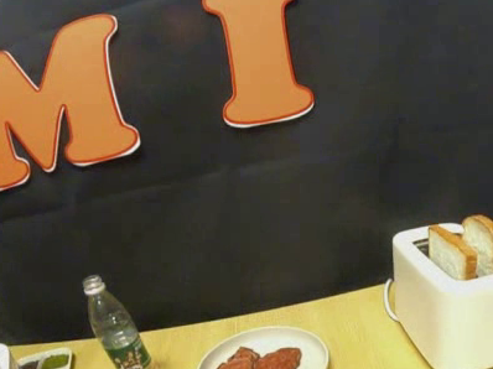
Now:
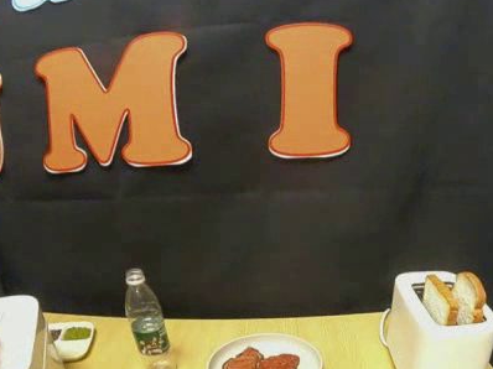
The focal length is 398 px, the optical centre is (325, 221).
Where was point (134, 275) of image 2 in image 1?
[92, 283]
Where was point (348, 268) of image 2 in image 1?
[336, 239]
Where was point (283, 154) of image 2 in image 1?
[240, 123]
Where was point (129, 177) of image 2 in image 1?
[78, 179]
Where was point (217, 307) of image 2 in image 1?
[199, 309]
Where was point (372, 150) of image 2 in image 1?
[339, 105]
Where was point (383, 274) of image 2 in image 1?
[376, 241]
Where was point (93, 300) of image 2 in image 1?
[64, 322]
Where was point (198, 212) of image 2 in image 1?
[159, 204]
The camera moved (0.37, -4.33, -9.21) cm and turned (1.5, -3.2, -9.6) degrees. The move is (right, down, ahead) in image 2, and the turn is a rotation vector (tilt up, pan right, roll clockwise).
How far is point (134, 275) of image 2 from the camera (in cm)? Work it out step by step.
Match in image 1: (92, 283)
Lens distortion: too large to triangulate
Depth by eye ≈ 58.2 cm
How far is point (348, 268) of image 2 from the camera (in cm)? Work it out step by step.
Match in image 1: (336, 239)
Lens distortion: too large to triangulate
Depth by eye ≈ 86.9 cm
